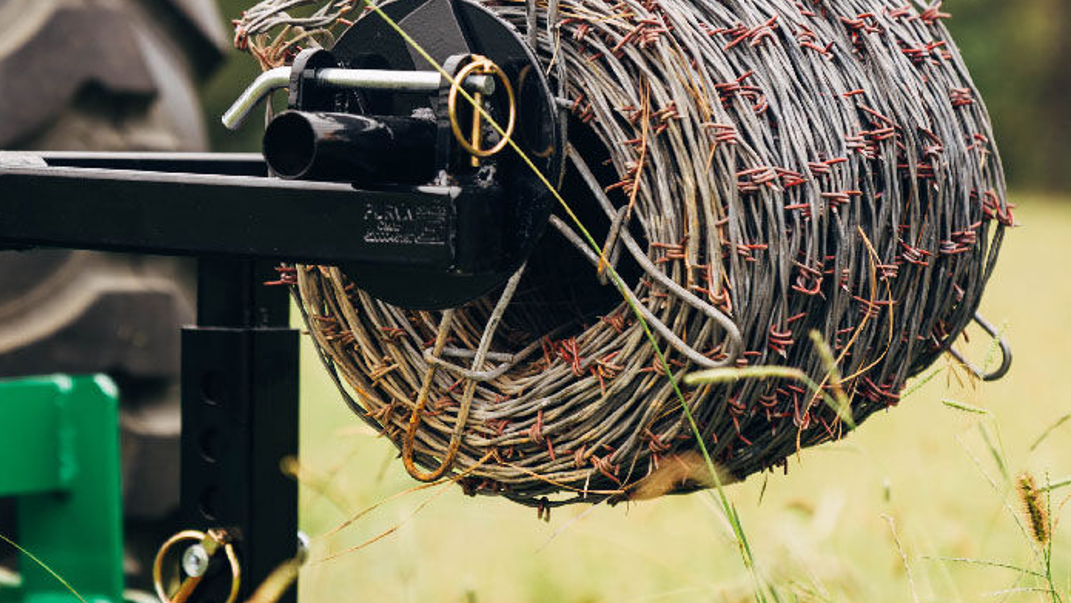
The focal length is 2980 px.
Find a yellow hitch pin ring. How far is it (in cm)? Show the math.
Pixel: (476, 108)
Edge pixels: (478, 54), (481, 159)
Size in the image = sqrt((481 - 478)^2 + (159 - 54)^2) = 105 px
True size: about 5.4 cm
Distance from the camera = focal length * true size / size in the image = 2980 * 5.4 / 105 = 153.3 cm
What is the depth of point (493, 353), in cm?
165.2
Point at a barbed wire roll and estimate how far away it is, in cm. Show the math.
Pixel: (677, 199)
Edge pixels: (332, 372), (960, 57)
Size in the image = sqrt((960 - 332)^2 + (372 - 57)^2) = 703 px
True size: about 38.3 cm
Distance from the camera = focal length * true size / size in the image = 2980 * 38.3 / 703 = 162.4 cm
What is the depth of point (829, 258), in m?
1.591
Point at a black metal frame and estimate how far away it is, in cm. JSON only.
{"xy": [255, 341], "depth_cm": 170.0}
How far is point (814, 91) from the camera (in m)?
1.606
